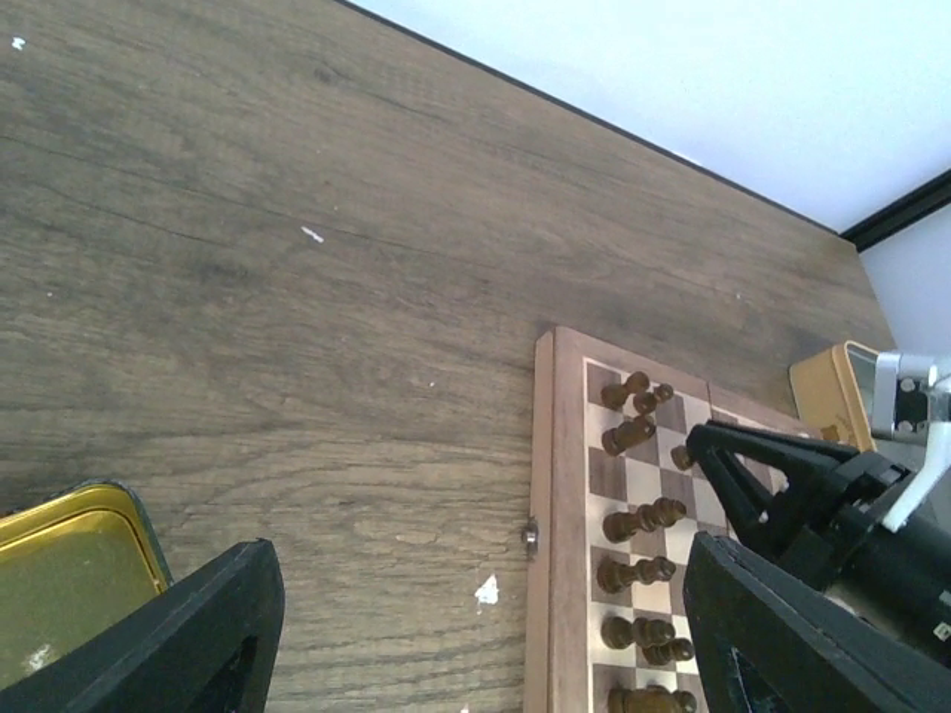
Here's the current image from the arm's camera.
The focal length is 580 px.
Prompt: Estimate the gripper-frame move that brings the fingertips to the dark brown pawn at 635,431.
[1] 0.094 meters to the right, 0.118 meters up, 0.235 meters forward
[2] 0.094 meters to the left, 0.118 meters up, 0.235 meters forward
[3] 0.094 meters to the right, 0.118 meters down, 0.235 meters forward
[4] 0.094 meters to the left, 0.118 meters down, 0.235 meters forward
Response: 3

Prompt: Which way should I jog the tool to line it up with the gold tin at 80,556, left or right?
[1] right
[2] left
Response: 2

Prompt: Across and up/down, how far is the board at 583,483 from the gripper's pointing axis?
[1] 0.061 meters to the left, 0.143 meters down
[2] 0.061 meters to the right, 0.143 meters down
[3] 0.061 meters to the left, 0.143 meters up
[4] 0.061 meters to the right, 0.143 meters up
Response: 2

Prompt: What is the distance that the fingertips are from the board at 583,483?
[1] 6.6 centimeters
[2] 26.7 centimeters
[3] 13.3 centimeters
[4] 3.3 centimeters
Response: 2

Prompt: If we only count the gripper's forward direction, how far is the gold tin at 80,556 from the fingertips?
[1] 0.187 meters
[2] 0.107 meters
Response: 2

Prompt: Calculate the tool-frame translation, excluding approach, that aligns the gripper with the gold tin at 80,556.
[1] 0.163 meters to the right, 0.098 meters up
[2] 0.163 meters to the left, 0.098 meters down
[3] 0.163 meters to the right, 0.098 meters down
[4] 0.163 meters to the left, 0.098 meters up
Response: 2

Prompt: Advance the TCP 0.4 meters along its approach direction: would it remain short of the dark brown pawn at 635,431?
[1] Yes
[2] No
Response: 2

